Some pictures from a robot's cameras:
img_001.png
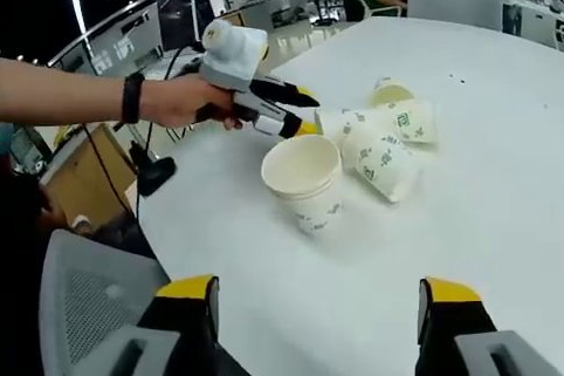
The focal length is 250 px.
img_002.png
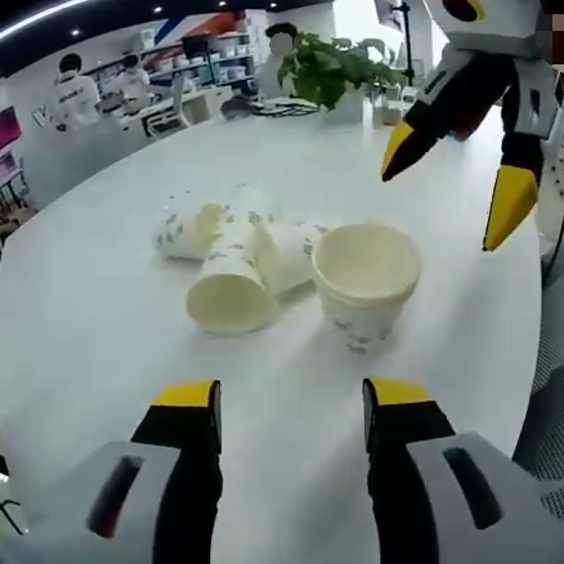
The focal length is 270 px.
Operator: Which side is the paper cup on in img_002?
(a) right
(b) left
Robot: (b) left
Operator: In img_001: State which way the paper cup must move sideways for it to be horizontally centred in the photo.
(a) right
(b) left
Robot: (b) left
